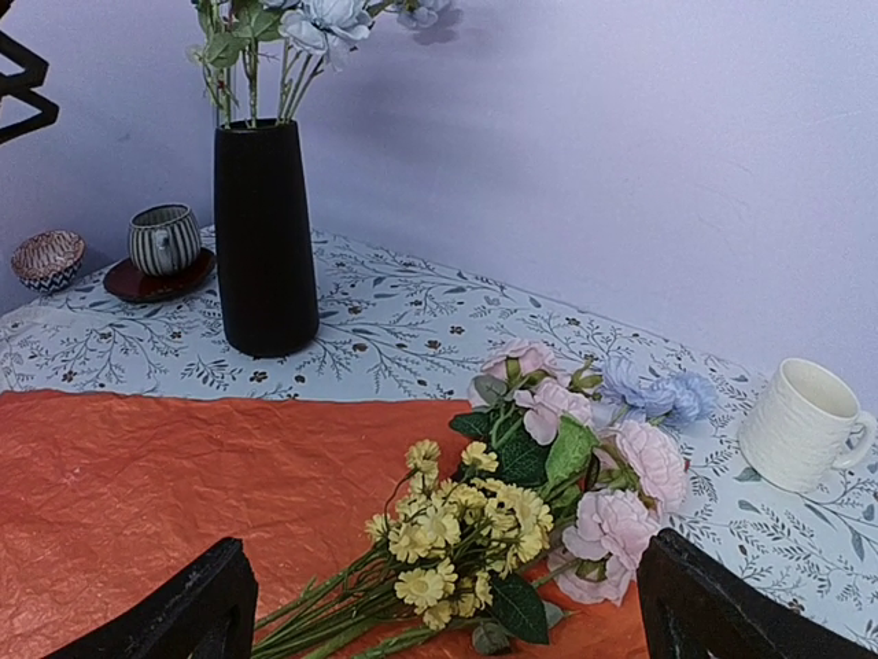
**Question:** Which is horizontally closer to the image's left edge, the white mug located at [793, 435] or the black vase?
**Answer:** the black vase

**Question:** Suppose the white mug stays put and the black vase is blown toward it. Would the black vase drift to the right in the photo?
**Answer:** yes

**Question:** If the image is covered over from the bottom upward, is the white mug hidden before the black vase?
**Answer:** yes

